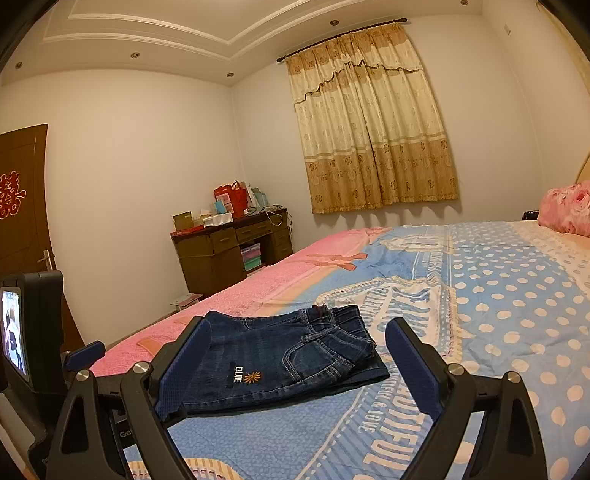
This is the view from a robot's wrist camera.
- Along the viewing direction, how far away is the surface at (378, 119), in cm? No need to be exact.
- About 186 cm.
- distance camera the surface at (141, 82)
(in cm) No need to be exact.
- About 166 cm.
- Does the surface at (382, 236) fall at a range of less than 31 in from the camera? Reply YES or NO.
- NO.
